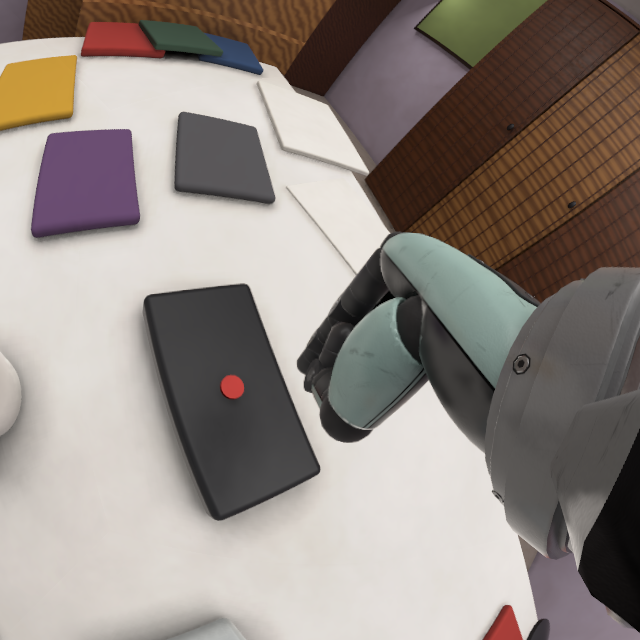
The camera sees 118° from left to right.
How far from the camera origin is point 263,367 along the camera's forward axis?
0.301 m

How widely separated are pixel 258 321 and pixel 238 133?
0.387 metres

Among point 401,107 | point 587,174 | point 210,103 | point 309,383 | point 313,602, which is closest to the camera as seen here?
point 309,383

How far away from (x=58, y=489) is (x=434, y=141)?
230.6 cm

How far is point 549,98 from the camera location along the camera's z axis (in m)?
1.096

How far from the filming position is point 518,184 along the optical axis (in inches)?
55.43

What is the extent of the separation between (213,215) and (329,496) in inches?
15.15

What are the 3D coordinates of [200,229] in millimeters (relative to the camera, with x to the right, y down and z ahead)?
(-156, -118, 373)

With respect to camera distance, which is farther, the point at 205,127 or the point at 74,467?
the point at 205,127

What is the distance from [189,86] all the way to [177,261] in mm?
498

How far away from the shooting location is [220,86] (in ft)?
1.874

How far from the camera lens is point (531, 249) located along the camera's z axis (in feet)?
4.720

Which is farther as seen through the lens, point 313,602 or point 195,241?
point 195,241

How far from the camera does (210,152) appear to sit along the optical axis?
42.2 cm

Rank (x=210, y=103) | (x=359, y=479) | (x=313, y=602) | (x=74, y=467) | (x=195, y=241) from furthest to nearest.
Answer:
(x=210, y=103), (x=195, y=241), (x=359, y=479), (x=313, y=602), (x=74, y=467)

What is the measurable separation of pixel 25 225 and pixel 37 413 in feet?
0.722

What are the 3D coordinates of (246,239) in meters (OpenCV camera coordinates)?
(-0.101, -0.110, 0.407)

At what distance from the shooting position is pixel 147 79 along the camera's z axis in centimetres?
45.3

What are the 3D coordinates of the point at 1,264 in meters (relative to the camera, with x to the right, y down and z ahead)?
(-0.345, -0.060, 0.205)

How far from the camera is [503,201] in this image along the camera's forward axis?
150.9cm

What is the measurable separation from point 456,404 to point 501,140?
79.46 inches

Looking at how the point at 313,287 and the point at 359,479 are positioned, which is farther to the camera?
the point at 313,287

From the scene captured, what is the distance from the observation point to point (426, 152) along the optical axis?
181.9 centimetres
